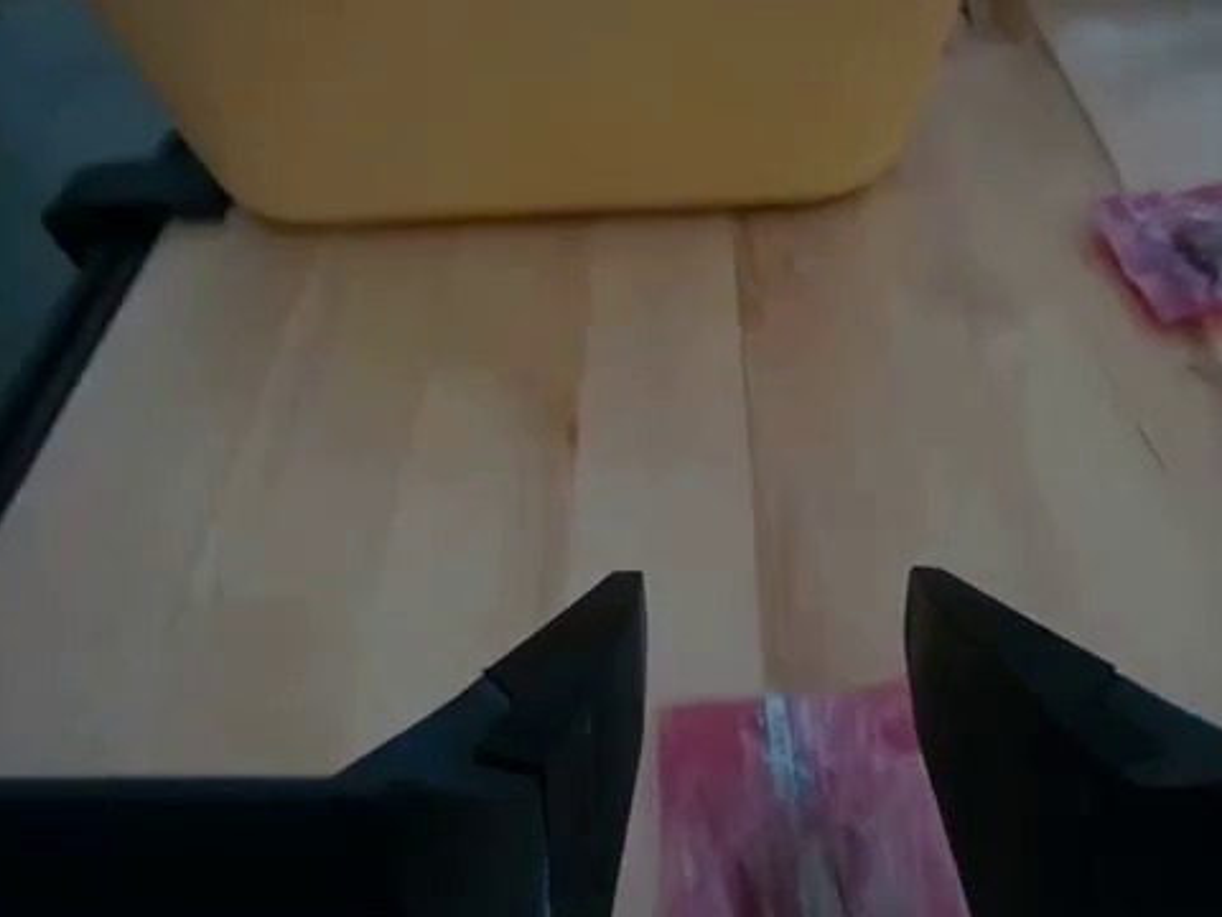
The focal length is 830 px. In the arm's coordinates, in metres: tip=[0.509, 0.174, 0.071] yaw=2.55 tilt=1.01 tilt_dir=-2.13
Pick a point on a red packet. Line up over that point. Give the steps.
Red packet: pixel (800, 806)
Going straight down, the gripper lands at: (751, 775)
Gap right in the image ≈ 0.009 m
Gap up in the image ≈ -0.006 m
Image right, in the arm's axes = (cos(yaw), sin(yaw)) = (cos(2.55), sin(2.55)) = (-0.830, 0.558)
Image up, in the arm's axes = (-sin(yaw), cos(yaw)) = (-0.558, -0.830)
Move = gap right · image right + gap up · image up = 0.009 · (-0.830, 0.558) + (-0.006) · (-0.558, -0.830) = (-0.004, 0.010) m
Goal = tip + move = (0.509, 0.174) + (-0.004, 0.010) = (0.505, 0.184) m
Length of the move = √((-0.004)² + 0.010²) = 0.011 m
Already lined up (within 0.02 m)? 0.011 < 0.02, so yes
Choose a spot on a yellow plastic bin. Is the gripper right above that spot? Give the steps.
Yellow plastic bin: pixel (370, 110)
Going straight down, the gripper lands at: (751, 775)
Gap right in the image ≈ -0.100 m
Gap up in the image ≈ 0.171 m
Image right, in the arm's axes = (cos(yaw), sin(yaw)) = (cos(2.55), sin(2.55)) = (-0.830, 0.558)
Image up, in the arm's axes = (-sin(yaw), cos(yaw)) = (-0.558, -0.830)
Move = gap right · image right + gap up · image up = -0.100 · (-0.830, 0.558) + 0.171 · (-0.558, -0.830) = (-0.012, -0.198) m
Goal = tip + move = (0.509, 0.174) + (-0.012, -0.198) = (0.497, -0.024) m
Length of the move = √((-0.012)² + (-0.198)²) = 0.198 m
Lined up (within 0.02 m)? 0.198 ≥ 0.02, so no
